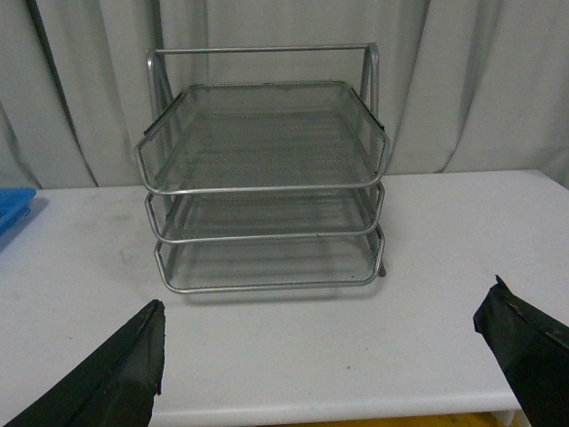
Query: What depth does the camera see point 12,50 at? (Unit: cm)
Result: The estimated depth of point 12,50 from the camera is 58.6 cm.
Query: Q: distance between point 12,50 and point 110,159? (Unit: cm)
Result: Going straight from point 12,50 to point 110,159 covers 21.9 cm.
Query: What's the depth of point 110,159 in this frame? (Unit: cm)
Result: In this image, the depth of point 110,159 is roughly 70.6 cm.
Query: depth check: point 62,208 beyond point 502,338?
Result: Yes.
Query: Less than 20 cm from the camera: is that where point 274,330 is?
Result: No.
Query: Roughly how far is point 396,8 from point 567,211 in the actual scene? (Unit: cm)
Result: Between point 396,8 and point 567,211, the distance is 43.1 cm.
Query: Point 567,211 is how far from the camera? (Unit: cm)
Result: Seen from the camera, point 567,211 lies at a depth of 64.2 cm.
